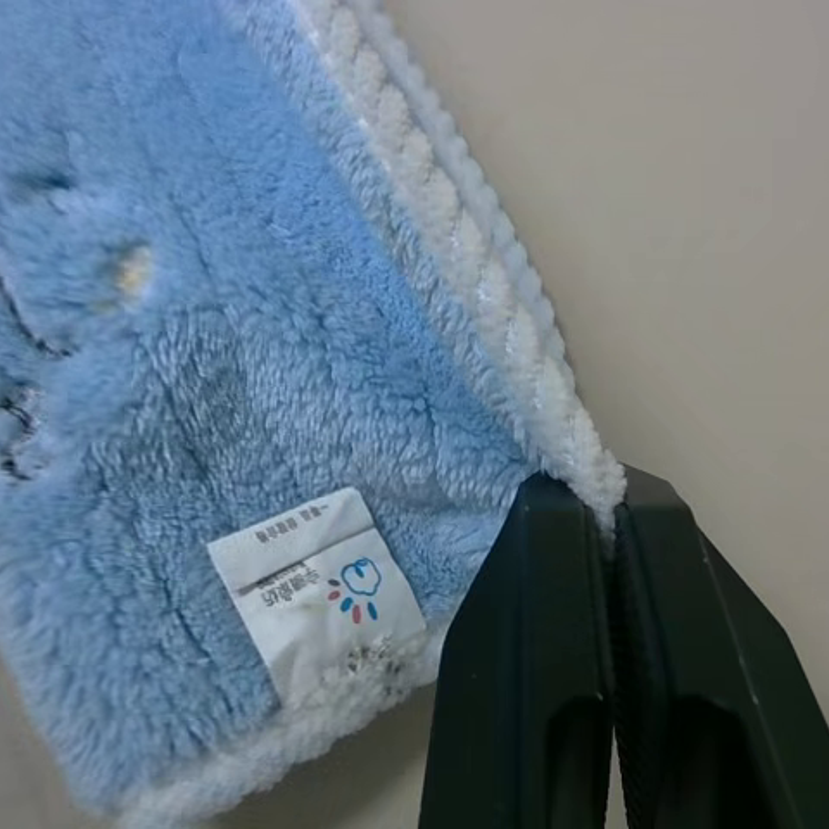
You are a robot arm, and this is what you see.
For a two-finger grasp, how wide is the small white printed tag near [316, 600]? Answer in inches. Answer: approx. 0.8 inches
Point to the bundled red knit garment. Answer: This photo doesn't show any bundled red knit garment.
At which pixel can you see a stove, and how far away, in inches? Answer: This photo doesn't show any stove.
